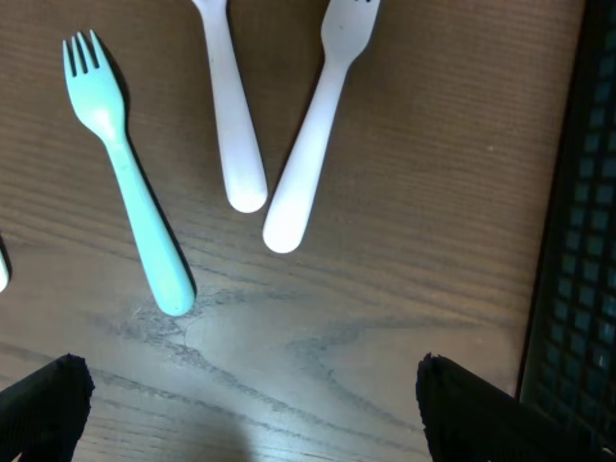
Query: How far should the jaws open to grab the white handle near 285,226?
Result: 17 mm
